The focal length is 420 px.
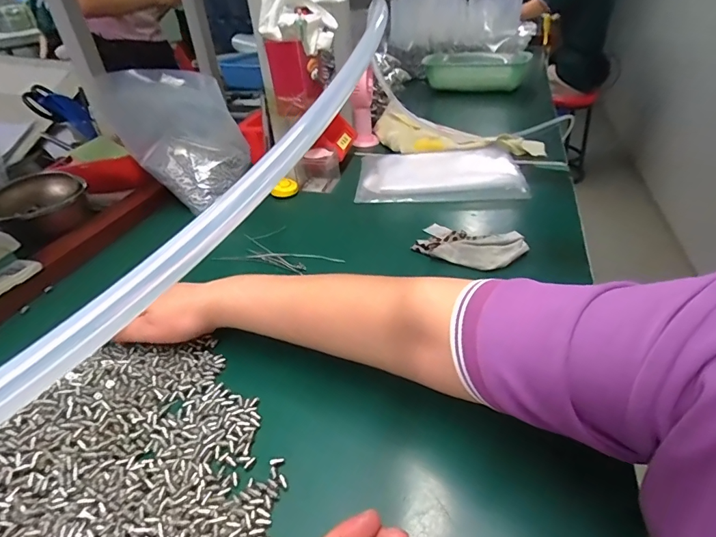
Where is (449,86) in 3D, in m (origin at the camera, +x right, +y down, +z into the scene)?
(0.266, -0.519, 1.193)

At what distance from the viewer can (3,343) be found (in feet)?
1.563

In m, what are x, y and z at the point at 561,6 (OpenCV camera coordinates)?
(0.993, -1.274, 1.994)

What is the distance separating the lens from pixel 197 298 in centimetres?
38.8

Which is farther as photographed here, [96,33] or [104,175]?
[96,33]

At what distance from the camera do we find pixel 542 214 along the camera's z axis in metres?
0.608

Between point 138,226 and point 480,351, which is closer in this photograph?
point 480,351

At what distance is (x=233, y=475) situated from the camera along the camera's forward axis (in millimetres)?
315

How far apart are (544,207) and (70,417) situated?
604 millimetres

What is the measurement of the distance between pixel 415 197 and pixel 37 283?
48.9 cm

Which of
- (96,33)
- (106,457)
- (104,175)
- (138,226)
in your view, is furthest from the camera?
(96,33)

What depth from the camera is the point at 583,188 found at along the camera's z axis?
2320mm

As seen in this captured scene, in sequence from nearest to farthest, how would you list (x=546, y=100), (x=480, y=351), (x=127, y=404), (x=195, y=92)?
1. (x=480, y=351)
2. (x=127, y=404)
3. (x=195, y=92)
4. (x=546, y=100)

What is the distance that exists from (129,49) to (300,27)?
123.7cm

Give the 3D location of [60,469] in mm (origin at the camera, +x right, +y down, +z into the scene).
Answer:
(-214, 146, 325)

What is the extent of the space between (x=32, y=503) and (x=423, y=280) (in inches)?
12.31

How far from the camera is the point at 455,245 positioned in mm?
501

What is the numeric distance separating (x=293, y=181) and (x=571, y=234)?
0.431 metres

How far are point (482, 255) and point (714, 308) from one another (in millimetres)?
313

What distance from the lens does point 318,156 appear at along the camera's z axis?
2.237ft

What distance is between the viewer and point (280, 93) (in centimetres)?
60.5

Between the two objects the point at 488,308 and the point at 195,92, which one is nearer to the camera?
the point at 488,308

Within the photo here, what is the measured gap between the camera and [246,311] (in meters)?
0.370
